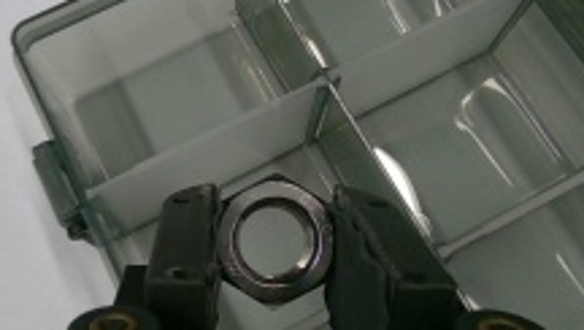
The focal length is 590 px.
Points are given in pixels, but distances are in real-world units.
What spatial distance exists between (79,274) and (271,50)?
8.6 centimetres

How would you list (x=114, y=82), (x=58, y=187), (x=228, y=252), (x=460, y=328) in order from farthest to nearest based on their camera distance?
(x=114, y=82) > (x=58, y=187) > (x=228, y=252) > (x=460, y=328)

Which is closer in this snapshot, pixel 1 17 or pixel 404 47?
pixel 404 47

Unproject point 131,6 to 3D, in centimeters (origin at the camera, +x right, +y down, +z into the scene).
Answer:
(-4.3, -4.3, 15.6)

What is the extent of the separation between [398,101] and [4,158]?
123mm

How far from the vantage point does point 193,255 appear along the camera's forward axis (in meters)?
0.079

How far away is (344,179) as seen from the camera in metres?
0.173

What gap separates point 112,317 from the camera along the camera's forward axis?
0.068 m

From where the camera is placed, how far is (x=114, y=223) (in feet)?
0.492

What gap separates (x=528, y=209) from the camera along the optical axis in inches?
6.78

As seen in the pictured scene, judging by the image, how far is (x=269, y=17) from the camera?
160mm

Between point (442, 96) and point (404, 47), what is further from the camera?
point (442, 96)

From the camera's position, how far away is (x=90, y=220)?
130 mm

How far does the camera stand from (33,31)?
14.2cm

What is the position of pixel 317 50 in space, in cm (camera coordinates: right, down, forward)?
(0.7, -3.6, 19.2)

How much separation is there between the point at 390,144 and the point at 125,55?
0.085 m

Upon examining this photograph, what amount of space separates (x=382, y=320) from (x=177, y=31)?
131 mm

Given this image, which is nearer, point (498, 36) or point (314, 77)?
point (314, 77)

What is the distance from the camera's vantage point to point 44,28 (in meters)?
0.143

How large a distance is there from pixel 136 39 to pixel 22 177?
55 millimetres

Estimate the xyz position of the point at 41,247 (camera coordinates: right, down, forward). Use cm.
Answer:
(-7.4, 2.4, 16.5)

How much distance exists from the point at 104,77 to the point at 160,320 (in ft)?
0.413

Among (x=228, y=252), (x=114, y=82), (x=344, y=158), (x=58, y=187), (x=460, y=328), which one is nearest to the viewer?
(x=460, y=328)
